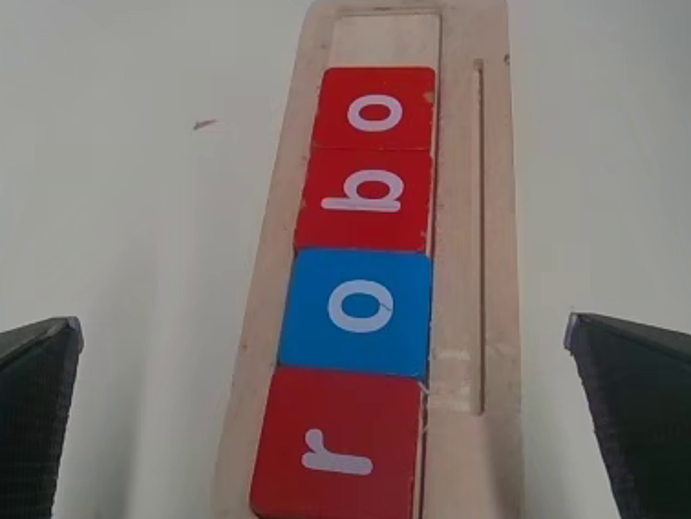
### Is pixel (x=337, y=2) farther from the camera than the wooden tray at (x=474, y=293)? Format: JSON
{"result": true}

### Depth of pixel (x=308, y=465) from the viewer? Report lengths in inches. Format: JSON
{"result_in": 4.9}

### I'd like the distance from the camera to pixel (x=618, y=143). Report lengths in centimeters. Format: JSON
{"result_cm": 17.8}

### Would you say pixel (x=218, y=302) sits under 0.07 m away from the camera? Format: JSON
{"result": false}

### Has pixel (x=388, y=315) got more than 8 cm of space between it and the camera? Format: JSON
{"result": true}

